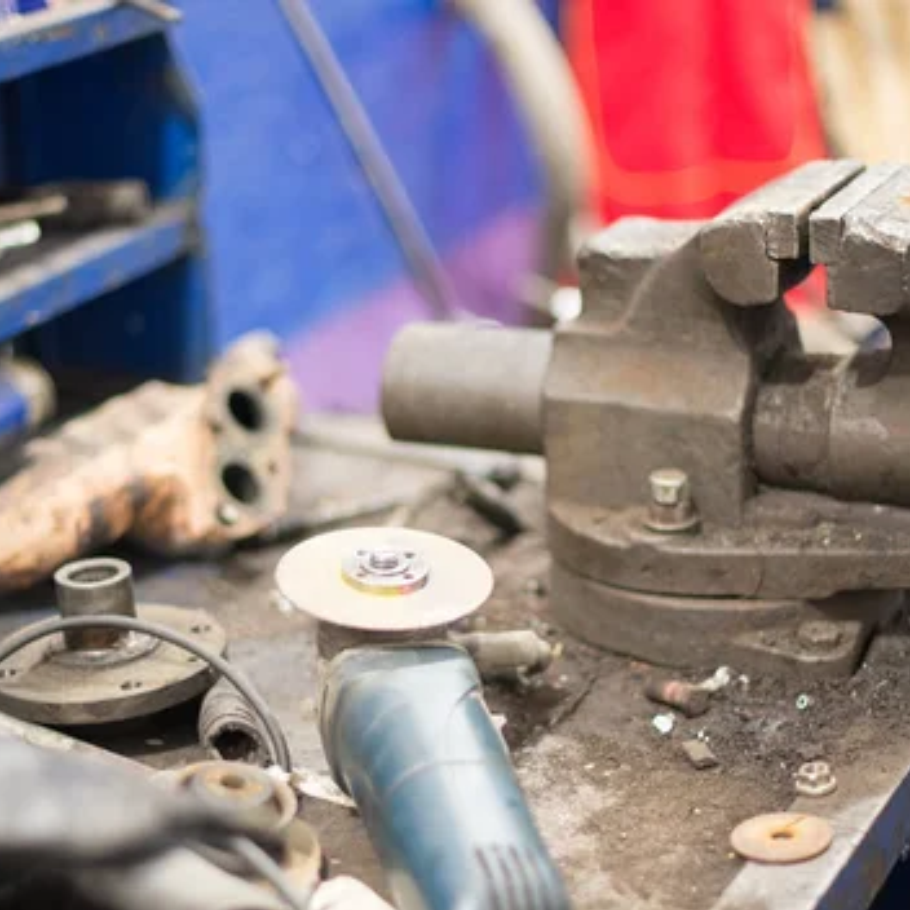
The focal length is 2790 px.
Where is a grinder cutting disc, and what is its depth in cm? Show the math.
Pixel: (383, 580)
Endpoints: (277, 575), (492, 582)
Size in the image = sqrt((492 - 277)**2 + (582 - 575)**2) = 215 px
True size ~ 12.3 cm
Distance = focal length * true size / size in the image = 2790 * 12.3 / 215 = 159.6 cm
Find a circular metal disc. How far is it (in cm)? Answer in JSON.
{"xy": [112, 683], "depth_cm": 165.5}
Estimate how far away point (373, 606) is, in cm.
157.9
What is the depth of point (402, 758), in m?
1.482
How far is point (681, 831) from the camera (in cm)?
156.3
